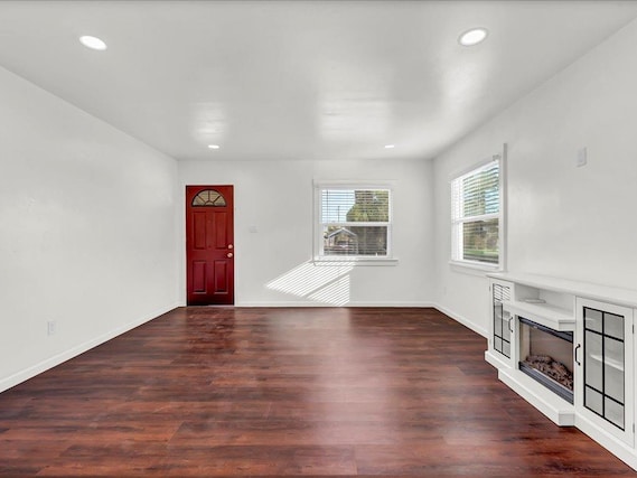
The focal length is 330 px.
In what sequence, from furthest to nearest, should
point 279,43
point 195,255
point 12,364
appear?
point 195,255 → point 12,364 → point 279,43

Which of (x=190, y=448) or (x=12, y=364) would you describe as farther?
(x=12, y=364)

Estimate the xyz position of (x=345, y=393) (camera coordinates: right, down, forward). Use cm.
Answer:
(20, 118, 255)

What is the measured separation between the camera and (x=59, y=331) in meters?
3.15

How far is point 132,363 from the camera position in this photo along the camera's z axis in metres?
3.18

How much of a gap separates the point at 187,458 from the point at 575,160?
3.32 meters

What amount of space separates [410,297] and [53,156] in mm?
5166

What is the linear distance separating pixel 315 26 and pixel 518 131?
2.36m

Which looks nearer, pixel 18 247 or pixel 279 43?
pixel 279 43

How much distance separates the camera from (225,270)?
5745 mm

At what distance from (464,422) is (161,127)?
4.17 m

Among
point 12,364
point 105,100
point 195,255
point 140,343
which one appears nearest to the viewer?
point 12,364

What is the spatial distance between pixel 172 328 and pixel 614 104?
493cm

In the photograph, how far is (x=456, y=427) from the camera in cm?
211

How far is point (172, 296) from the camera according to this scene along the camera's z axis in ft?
18.3

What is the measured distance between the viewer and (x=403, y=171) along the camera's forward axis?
5710 mm

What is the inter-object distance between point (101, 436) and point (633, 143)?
3736 mm

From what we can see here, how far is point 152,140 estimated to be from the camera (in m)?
4.52

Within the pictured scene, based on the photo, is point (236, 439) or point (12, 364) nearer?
point (236, 439)

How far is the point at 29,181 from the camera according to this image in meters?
2.82

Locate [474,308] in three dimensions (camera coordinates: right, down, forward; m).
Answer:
(2.00, 0.89, 4.32)

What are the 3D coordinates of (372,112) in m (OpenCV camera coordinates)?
(0.56, -1.32, 3.50)

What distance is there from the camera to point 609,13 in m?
2.02
